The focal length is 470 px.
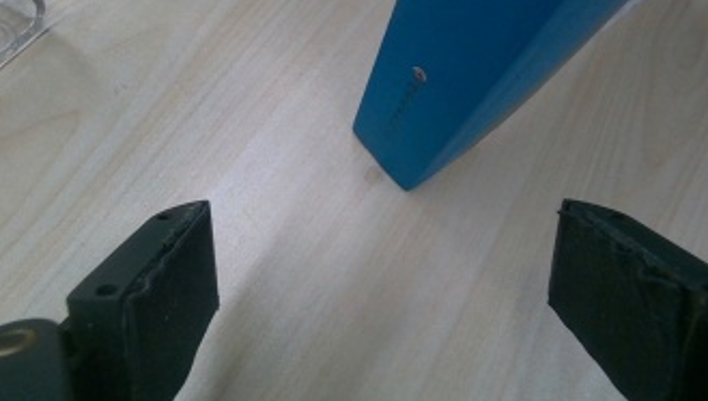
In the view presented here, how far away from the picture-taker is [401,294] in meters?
0.135

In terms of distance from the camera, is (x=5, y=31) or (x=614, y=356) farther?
(x=5, y=31)

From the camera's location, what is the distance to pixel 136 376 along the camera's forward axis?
0.215ft

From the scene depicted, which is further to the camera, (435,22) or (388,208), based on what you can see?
(388,208)

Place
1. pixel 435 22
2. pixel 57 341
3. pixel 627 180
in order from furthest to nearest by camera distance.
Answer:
1. pixel 627 180
2. pixel 435 22
3. pixel 57 341

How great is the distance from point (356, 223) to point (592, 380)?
81 mm

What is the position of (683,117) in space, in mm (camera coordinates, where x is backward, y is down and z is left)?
(-178, -31, -123)

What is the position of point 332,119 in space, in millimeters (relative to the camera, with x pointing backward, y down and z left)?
(-152, -26, 7)

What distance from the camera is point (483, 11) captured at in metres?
0.083

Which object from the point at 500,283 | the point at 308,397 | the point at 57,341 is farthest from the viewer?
the point at 500,283

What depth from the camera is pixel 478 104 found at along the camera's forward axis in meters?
0.098

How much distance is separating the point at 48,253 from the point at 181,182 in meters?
0.040

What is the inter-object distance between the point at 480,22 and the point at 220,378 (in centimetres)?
10.3

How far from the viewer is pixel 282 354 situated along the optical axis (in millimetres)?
124

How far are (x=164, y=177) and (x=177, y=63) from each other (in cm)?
4.1

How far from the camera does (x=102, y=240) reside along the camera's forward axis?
0.415 ft

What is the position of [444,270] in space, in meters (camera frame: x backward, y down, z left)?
(-0.140, 0.021, -0.027)

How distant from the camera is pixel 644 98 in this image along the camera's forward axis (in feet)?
0.585

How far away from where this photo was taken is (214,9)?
0.526 ft

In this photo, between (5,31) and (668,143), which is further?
(668,143)

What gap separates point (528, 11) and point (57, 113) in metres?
0.134

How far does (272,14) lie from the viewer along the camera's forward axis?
16.4cm
